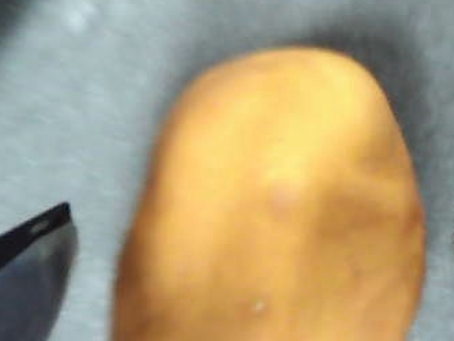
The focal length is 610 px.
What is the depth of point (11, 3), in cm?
17.6
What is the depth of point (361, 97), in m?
0.118
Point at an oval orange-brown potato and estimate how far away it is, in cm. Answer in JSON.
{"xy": [273, 255], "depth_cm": 10.5}
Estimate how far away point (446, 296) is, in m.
0.158
